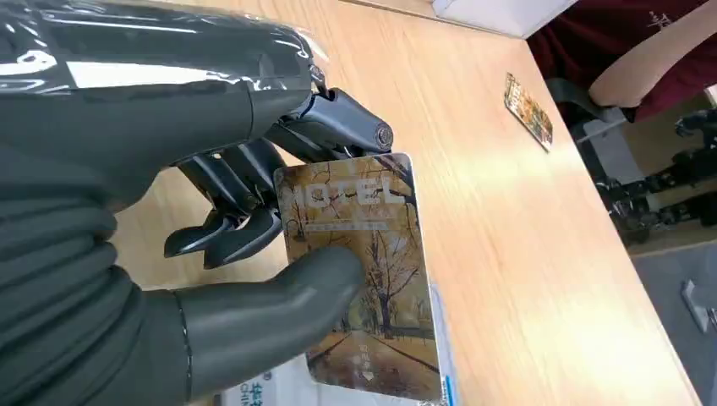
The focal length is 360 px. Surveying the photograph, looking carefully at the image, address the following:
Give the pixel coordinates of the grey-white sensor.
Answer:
(271, 392)

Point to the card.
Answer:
(365, 272)

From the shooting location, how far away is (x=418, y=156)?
0.930 feet

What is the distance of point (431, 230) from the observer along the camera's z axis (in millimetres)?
265

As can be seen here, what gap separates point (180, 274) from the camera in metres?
0.166
